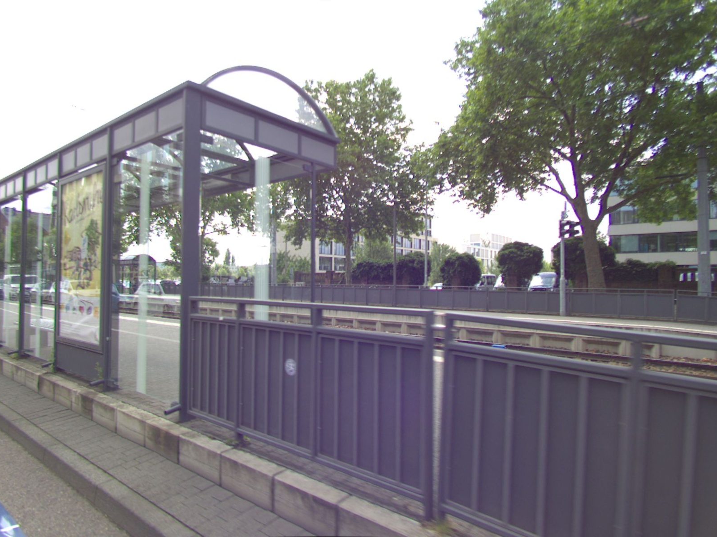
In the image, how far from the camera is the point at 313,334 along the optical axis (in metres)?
13.8

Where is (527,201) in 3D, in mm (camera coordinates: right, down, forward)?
(11899, -4643, 32557)

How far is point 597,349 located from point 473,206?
23.6 meters

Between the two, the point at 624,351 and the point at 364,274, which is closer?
the point at 624,351

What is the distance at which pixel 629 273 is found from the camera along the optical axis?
3069 cm

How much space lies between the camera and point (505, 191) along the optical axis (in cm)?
2622

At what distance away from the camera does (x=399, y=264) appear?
133 feet

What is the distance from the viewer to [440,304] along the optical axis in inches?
733

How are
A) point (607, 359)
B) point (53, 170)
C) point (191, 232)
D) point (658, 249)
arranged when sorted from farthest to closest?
point (658, 249)
point (607, 359)
point (53, 170)
point (191, 232)

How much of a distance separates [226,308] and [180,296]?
17780 millimetres

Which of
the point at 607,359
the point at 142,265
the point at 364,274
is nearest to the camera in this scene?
the point at 142,265

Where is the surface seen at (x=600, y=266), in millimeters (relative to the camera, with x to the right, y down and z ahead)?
(12165, -82, 23498)

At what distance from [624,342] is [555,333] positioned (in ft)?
5.02

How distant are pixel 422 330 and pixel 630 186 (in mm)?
21004

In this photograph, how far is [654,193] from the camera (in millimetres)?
26898

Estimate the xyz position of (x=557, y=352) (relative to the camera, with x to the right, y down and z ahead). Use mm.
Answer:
(4735, 1970, 11084)

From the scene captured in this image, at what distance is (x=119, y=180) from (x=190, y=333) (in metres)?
4.89

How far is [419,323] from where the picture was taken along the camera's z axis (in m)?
14.3

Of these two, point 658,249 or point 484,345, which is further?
point 658,249

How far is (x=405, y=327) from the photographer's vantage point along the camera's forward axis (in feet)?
47.3

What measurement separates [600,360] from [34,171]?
37.2 ft

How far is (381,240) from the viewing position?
95.7 ft

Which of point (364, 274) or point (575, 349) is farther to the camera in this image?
point (364, 274)
